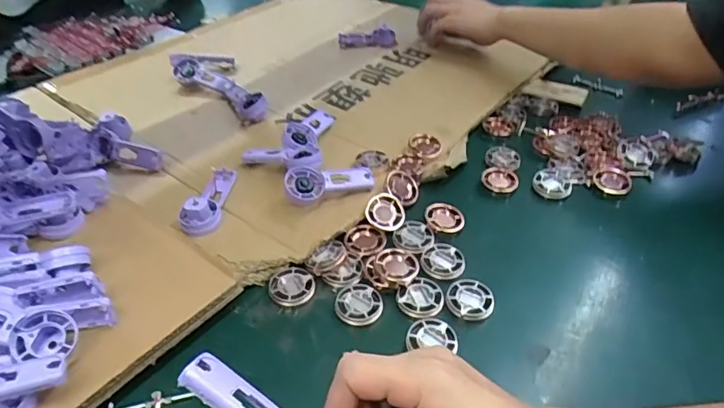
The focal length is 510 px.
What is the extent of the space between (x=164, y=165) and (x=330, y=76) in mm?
308

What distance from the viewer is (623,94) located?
71.1 cm

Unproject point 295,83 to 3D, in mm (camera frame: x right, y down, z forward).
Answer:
(-100, -181, 761)

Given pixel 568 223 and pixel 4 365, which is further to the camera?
pixel 568 223

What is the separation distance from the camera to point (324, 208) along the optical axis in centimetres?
51.9

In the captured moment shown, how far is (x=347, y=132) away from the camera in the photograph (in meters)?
0.620

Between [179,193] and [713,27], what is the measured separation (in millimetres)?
553

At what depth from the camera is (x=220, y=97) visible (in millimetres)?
691

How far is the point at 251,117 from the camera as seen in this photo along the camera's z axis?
0.643 m

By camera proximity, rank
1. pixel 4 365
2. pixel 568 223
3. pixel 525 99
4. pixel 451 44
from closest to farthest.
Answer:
1. pixel 4 365
2. pixel 568 223
3. pixel 525 99
4. pixel 451 44

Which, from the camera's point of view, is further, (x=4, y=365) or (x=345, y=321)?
(x=345, y=321)

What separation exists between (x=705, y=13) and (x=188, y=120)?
586 mm

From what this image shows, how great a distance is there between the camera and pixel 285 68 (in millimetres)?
754

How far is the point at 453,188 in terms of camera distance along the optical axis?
0.553 m

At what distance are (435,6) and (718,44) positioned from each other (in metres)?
0.372

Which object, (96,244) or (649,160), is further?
(649,160)

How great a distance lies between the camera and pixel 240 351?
400 mm

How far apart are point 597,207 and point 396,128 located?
9.99 inches

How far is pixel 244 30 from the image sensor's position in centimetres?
90.2

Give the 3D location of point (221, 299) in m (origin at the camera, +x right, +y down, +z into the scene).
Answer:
(-0.114, 0.078, 0.411)

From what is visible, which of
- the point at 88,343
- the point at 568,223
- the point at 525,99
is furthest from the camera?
the point at 525,99

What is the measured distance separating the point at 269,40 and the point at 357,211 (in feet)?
1.758

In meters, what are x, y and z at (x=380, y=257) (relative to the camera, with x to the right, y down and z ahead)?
(0.016, 0.048, 0.455)
